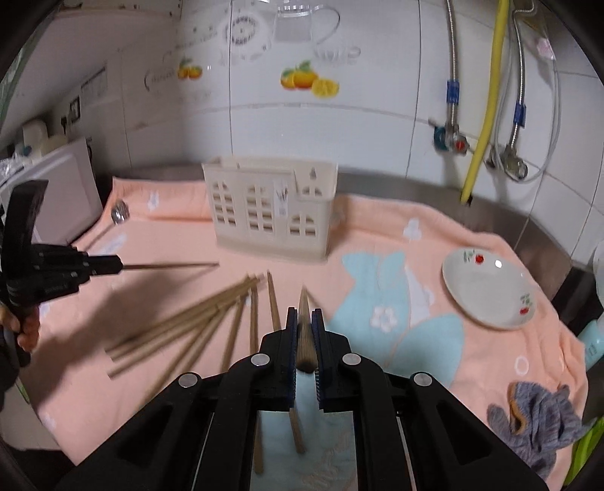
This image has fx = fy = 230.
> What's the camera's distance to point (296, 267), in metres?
0.346m
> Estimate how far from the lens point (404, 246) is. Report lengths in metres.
0.389m
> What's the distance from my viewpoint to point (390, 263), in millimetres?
357mm
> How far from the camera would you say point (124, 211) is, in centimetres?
45.9cm
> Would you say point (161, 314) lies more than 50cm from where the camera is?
no
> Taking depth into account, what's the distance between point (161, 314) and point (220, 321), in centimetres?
8.6cm
